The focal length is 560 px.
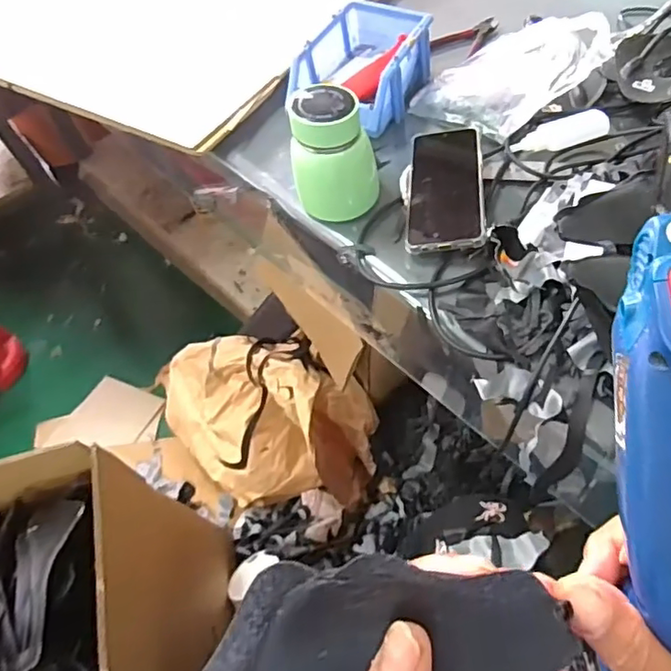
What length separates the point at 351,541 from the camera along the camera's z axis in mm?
1114

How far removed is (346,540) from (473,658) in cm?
94.4

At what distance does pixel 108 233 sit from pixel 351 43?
4.306 ft

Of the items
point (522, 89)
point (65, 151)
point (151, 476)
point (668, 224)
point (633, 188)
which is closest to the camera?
point (668, 224)

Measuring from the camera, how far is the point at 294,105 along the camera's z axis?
49.5 centimetres

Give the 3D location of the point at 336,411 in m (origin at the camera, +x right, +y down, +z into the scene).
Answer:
(0.015, 0.131, 1.106)

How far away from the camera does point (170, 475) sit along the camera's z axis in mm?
1387

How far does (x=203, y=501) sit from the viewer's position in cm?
134.8

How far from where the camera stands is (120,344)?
163.4 centimetres

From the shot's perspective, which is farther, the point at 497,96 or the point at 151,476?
the point at 151,476

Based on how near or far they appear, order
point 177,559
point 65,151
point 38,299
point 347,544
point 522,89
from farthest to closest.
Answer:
point 65,151 > point 38,299 > point 347,544 > point 177,559 > point 522,89

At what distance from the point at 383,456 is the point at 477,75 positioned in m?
0.728

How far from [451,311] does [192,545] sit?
0.720 meters

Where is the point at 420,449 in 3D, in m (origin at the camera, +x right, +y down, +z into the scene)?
(0.170, 0.207, 1.096)

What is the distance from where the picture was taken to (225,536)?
123.4 cm

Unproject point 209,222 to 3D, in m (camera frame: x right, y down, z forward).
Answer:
(-0.308, -0.303, 1.511)

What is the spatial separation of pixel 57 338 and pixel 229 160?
1.143m

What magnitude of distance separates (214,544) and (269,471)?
5.77 inches

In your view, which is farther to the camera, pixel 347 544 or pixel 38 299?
pixel 38 299

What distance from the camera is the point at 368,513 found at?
3.702 feet

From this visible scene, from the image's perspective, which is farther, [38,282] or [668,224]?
[38,282]

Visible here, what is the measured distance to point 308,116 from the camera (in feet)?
1.615

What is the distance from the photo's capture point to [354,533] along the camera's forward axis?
44.14 inches
